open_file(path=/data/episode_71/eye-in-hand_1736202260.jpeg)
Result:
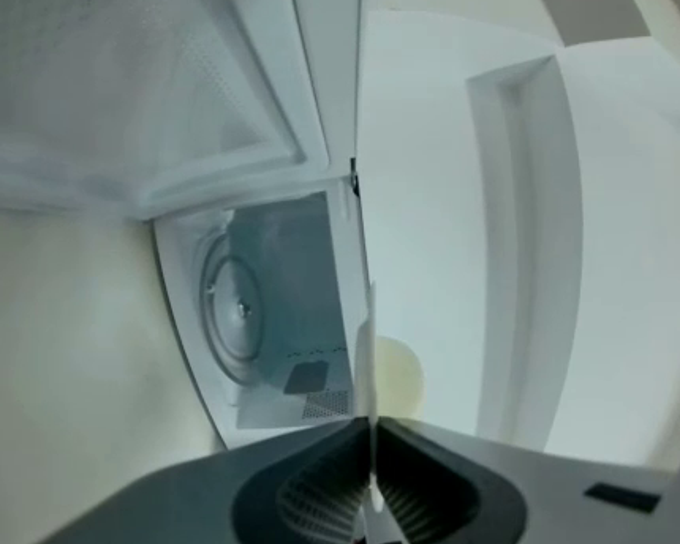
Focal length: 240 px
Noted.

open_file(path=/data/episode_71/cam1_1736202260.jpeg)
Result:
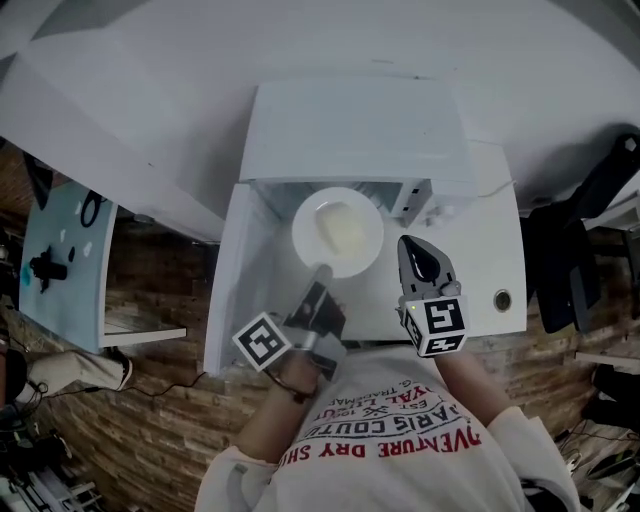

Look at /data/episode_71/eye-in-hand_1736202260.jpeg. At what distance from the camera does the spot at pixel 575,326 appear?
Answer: 36.4 cm
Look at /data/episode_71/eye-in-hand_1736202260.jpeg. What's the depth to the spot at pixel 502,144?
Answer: 47.8 cm
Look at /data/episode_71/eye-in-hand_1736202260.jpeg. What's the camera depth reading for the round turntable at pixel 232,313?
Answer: 34.2 cm
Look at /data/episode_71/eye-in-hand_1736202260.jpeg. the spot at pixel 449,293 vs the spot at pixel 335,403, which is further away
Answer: the spot at pixel 449,293
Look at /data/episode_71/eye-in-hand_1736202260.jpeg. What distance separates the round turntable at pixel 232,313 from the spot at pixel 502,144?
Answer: 68.4 cm
